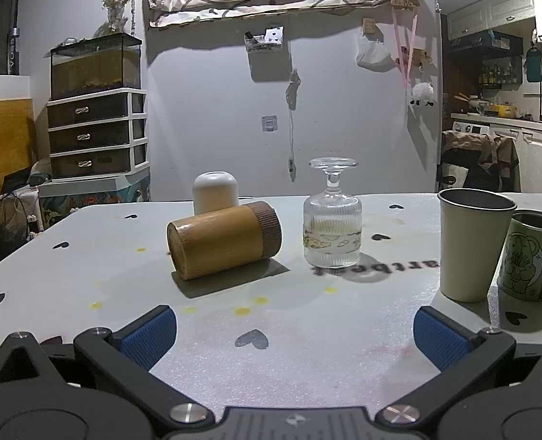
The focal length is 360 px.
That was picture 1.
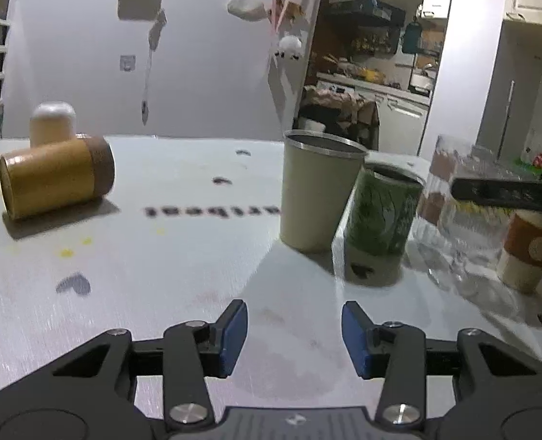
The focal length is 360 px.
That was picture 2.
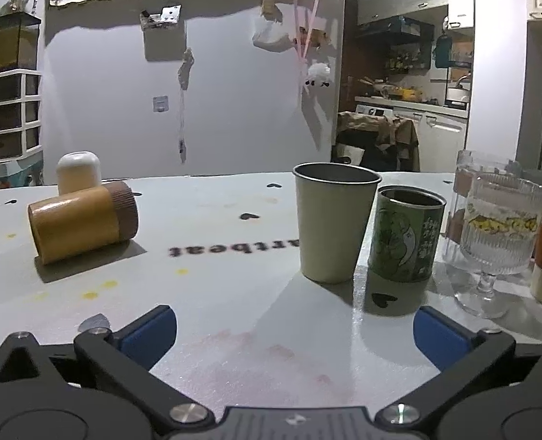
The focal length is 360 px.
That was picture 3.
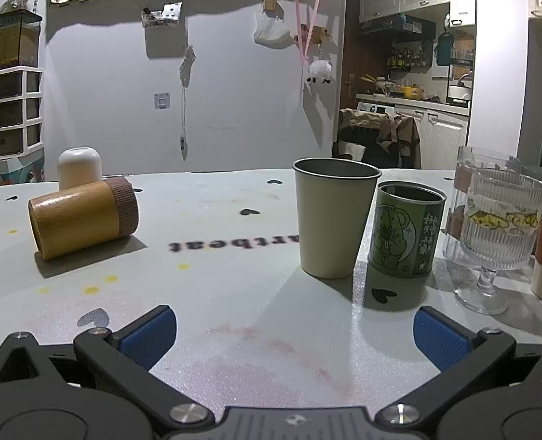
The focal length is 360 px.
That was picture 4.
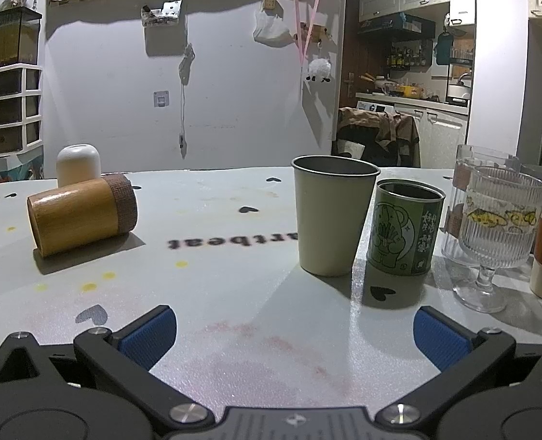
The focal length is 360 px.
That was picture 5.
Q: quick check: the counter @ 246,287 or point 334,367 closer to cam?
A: point 334,367
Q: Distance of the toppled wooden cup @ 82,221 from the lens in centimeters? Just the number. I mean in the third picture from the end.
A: 34.5
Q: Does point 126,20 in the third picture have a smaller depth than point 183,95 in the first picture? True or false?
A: True
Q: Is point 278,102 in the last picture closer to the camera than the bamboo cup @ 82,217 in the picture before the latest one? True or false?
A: False
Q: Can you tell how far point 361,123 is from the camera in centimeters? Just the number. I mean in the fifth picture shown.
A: 144.3
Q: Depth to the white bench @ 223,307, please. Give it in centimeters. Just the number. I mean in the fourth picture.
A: 29.1
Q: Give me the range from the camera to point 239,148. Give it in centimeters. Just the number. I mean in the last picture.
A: 130.9
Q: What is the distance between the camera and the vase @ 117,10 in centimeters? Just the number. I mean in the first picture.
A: 105.4
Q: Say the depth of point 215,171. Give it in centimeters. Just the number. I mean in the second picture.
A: 53.0
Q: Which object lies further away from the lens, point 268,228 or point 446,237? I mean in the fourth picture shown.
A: point 268,228
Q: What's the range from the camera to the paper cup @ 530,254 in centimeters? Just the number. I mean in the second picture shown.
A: 30.4
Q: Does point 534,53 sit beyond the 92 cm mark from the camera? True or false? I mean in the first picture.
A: True
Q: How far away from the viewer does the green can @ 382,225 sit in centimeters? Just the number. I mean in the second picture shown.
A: 34.9
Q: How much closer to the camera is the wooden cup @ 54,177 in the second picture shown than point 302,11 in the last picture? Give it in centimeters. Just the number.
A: 84.8
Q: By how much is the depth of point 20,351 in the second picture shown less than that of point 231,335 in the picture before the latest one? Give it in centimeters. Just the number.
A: 8.5
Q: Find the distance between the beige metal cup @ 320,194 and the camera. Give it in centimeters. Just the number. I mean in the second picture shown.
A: 31.8
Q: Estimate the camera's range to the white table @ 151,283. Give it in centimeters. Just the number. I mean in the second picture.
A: 26.3
